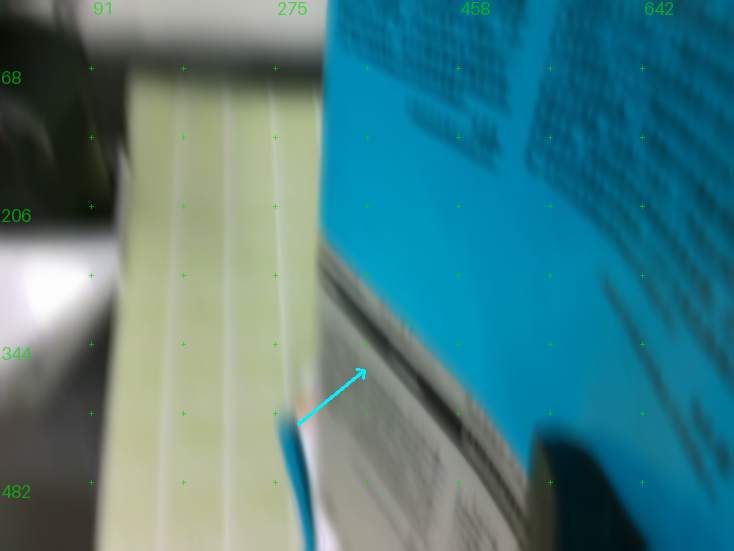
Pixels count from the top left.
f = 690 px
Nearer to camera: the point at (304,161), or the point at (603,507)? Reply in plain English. The point at (603,507) is closest.
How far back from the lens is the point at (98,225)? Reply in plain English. I'd estimate 0.491m.
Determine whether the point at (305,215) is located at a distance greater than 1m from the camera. no
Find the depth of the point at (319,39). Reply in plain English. Estimated at 0.607m.
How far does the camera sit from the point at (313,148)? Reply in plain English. It's roughly 0.549m from the lens.
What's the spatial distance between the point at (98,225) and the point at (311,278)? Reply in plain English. 0.155m
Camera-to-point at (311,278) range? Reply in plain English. It's 0.487m away.
